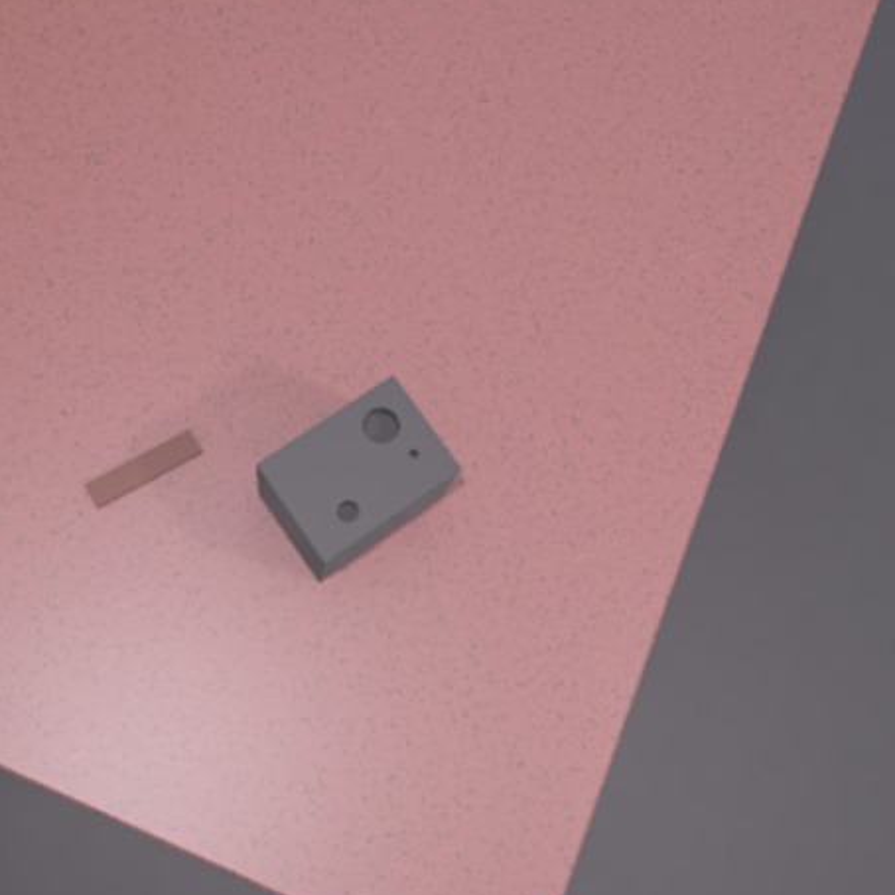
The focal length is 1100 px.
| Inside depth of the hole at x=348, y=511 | 0.8 cm |
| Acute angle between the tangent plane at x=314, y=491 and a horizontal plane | 0 deg |
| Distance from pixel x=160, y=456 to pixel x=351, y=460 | 12.6 cm |
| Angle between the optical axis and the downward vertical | 16 deg |
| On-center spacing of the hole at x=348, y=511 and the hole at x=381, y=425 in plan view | 4.7 cm |
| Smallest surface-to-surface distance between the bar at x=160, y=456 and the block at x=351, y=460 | 4.0 cm |
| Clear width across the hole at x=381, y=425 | 1.9 cm |
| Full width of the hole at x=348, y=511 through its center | 1.1 cm |
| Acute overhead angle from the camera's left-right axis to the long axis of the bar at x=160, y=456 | 32 deg |
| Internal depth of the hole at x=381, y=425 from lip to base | 1.1 cm |
